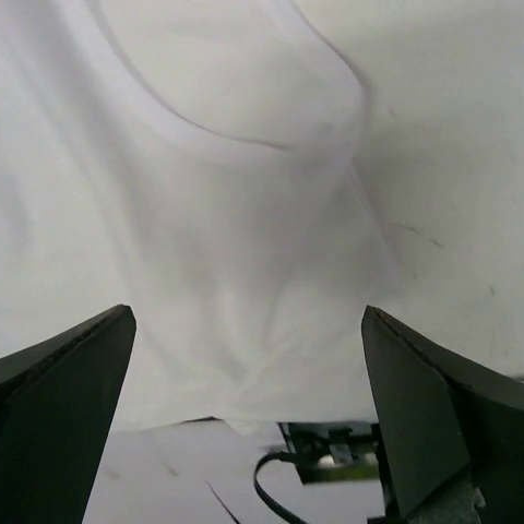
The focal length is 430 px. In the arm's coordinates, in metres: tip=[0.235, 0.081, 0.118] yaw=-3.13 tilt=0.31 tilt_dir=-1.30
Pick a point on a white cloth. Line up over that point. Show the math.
White cloth: at (72, 199)
Spot straight below the gripper: (271, 188)
Offset right in the picture ≈ -0.119 m
Offset up in the picture ≈ -0.011 m
Picture right, in the arm's axes = (cos(yaw), sin(yaw)) = (cos(-3.13), sin(-3.13)) = (-1.000, -0.012)
Picture up, in the arm's axes = (-sin(yaw), cos(yaw)) = (0.012, -1.000)
Move = offset right × picture right + offset up × picture up = -0.119 × (-1.000, -0.012) + (-0.011) × (0.012, -1.000) = (0.119, 0.012) m
New position = tip + move = (0.235, 0.081) + (0.119, 0.012) = (0.354, 0.093) m
Distance to move = √(0.119² + 0.012²) = 0.120 m
Lined up to begin with (within 0.02 m)? 0.120 ≥ 0.02, so no
